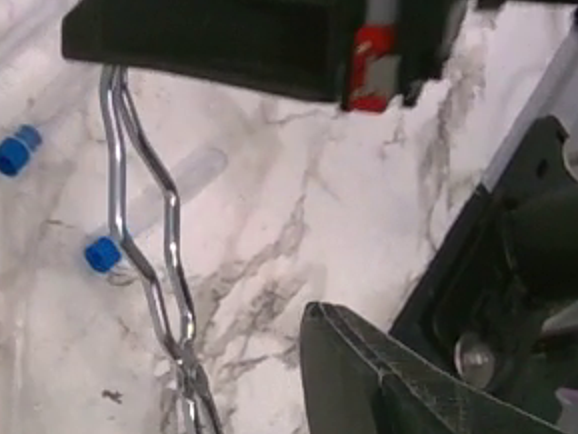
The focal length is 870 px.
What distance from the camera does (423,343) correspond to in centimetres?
46.2

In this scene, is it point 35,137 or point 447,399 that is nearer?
point 447,399

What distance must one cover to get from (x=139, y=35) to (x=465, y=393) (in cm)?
14.5

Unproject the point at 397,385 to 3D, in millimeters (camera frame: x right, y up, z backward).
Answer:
(12, -20, -108)

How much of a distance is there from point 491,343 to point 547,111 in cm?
18.1

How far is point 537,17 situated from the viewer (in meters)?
0.611

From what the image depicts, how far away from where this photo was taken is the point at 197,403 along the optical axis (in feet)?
1.136

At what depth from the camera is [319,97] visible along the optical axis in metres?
0.207

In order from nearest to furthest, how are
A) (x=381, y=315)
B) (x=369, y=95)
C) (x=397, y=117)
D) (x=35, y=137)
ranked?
(x=369, y=95) → (x=35, y=137) → (x=381, y=315) → (x=397, y=117)

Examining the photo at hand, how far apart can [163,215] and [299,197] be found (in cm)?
8.2

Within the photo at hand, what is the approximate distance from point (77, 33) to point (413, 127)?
29.4 cm

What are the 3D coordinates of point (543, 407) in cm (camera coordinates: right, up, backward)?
(14.0, -10.7, -51.9)

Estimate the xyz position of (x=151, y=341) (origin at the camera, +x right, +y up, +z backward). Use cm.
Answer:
(-5.7, -5.0, -34.8)

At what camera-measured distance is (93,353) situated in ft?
1.076

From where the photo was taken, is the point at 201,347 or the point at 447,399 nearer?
the point at 447,399

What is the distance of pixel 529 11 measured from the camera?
60.5cm

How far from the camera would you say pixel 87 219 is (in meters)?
0.338

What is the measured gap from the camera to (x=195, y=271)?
371mm

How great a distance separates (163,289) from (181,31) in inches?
5.92

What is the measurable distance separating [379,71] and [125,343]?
7.35 inches

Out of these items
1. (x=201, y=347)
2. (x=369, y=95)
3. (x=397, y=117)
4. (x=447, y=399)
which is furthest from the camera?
(x=397, y=117)

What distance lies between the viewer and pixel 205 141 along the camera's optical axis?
0.389 m

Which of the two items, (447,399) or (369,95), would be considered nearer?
(447,399)
